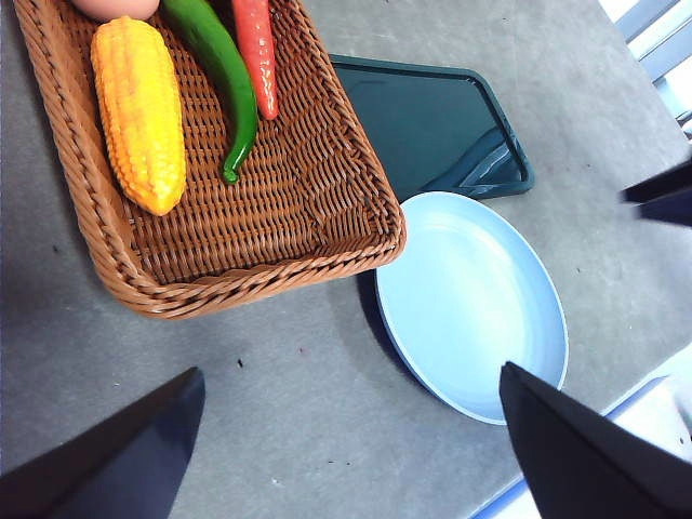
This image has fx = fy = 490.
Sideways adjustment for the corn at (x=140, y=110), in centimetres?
Probably 12.4 cm to the left.
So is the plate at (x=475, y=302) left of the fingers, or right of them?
Right, I think.
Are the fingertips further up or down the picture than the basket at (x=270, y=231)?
The fingertips are further down in the picture.
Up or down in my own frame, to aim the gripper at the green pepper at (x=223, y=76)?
Shift up.
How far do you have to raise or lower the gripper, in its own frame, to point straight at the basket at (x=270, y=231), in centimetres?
Go 3.3 cm down.
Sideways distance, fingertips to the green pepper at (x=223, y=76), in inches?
3.8 in to the left, approximately.
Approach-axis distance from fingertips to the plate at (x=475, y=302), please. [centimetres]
Approx. 28.9 cm.
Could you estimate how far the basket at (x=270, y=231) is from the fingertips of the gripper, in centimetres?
About 23.9 cm from the basket at (x=270, y=231).
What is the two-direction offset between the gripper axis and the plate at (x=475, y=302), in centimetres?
Shift 10.6 cm to the right and 11.6 cm down.
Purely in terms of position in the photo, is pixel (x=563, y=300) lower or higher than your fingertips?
In the photo, pixel (x=563, y=300) appears higher than the fingertips.
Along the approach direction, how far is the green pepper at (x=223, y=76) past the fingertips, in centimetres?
Around 27.7 cm to go.
